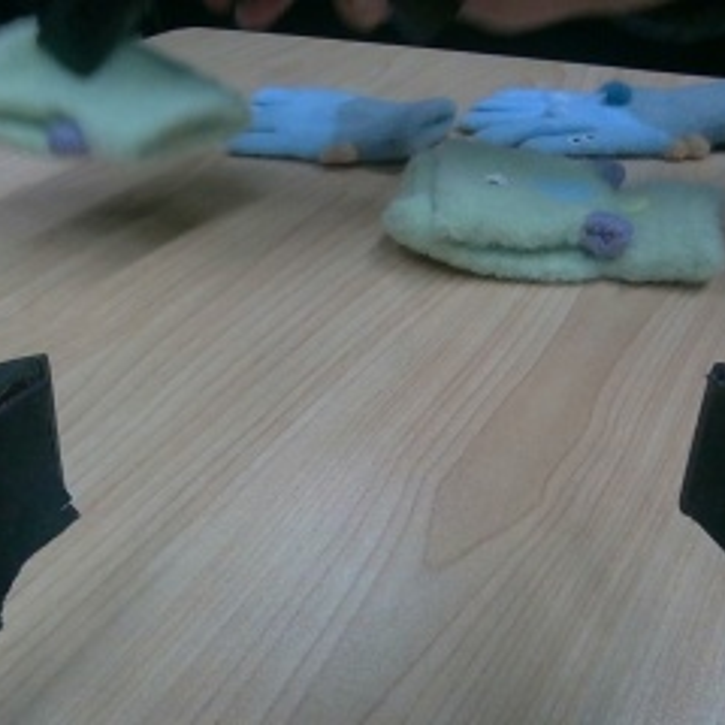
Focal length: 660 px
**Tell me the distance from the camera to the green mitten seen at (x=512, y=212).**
about 22.5 cm

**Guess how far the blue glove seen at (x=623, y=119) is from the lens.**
about 31.0 cm

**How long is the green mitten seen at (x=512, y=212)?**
about 10.9 cm

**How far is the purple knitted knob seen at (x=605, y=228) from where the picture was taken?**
about 21.8 cm

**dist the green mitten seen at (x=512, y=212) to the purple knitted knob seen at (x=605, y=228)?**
about 3.1 cm

